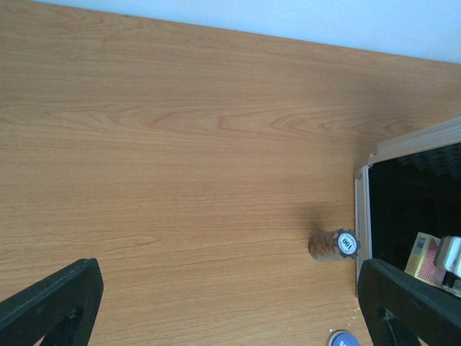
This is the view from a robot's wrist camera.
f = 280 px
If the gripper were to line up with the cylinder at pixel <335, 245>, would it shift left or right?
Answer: right
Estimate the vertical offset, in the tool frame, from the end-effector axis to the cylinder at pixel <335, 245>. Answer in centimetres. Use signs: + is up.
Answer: -16.0
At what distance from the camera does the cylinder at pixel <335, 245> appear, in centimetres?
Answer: 35.6
